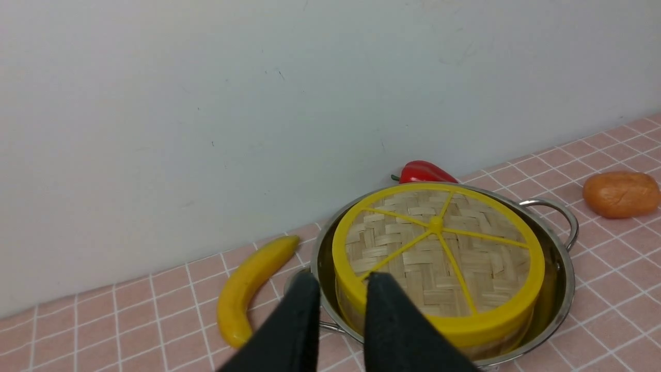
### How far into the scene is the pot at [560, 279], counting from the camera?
Roughly 19.1 inches from the viewpoint.

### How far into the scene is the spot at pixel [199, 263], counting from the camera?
Roughly 24.6 inches from the viewpoint.

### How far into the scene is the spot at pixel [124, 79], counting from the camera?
Roughly 18.9 inches from the viewpoint.

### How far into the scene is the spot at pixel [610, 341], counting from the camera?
Roughly 19.4 inches from the viewpoint.

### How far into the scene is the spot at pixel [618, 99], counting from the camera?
Roughly 31.4 inches from the viewpoint.

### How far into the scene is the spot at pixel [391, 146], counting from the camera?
Roughly 26.3 inches from the viewpoint.

